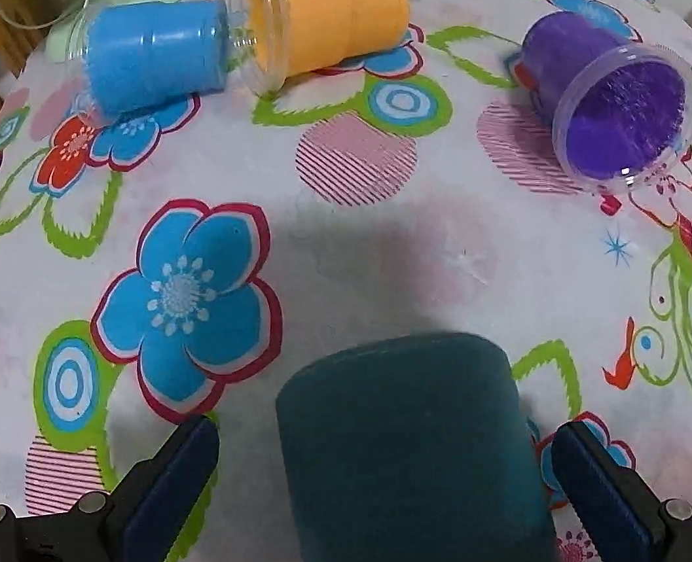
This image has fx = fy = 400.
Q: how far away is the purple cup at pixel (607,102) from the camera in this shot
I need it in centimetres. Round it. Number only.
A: 17
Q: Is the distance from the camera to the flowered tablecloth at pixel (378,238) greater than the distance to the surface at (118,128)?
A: Nope.
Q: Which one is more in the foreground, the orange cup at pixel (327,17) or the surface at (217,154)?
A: orange cup at pixel (327,17)
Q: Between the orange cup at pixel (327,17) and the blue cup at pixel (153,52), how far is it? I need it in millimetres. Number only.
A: 88
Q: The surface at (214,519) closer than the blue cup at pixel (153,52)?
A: Yep.
